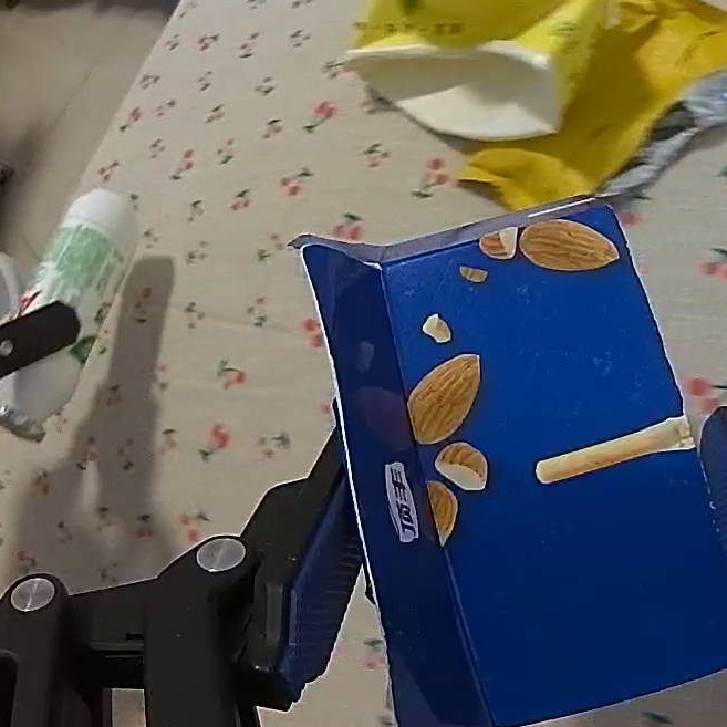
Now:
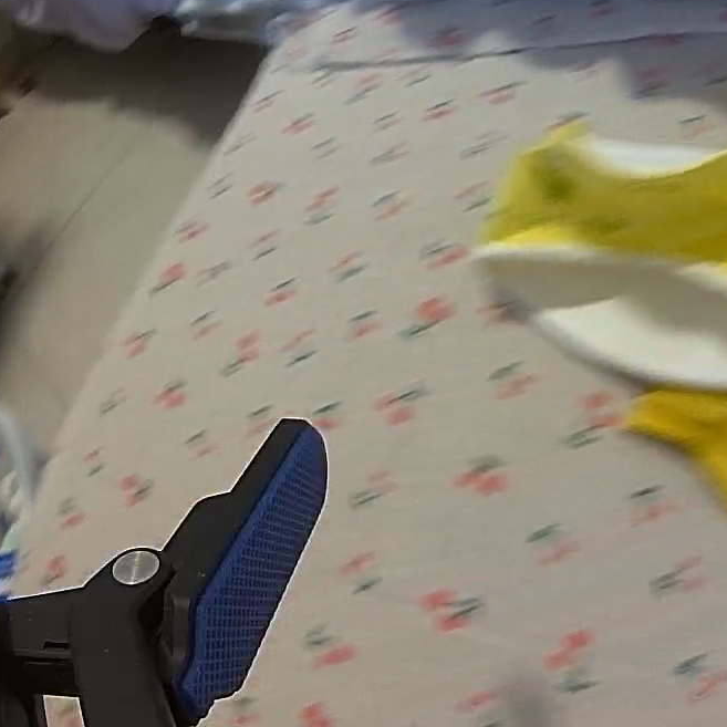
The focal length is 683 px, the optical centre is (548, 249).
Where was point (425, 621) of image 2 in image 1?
[301, 342]
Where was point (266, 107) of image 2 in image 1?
out of view
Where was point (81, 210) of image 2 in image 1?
[69, 106]
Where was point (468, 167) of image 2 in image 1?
[362, 3]
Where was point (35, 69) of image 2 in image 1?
out of view
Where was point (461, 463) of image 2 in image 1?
[335, 220]
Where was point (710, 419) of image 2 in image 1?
[514, 167]
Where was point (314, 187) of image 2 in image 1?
[245, 32]
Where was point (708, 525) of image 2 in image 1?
hidden
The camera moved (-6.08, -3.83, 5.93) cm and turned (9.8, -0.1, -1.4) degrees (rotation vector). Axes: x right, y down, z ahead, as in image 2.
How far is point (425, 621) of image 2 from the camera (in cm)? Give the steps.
In image 1: (301, 342)
Lens distortion: too large to triangulate
Depth by eye ≈ 18.9 cm
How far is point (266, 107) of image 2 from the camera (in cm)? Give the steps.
In image 1: out of view, so can't triangulate
Depth by eye ≈ 36.3 cm
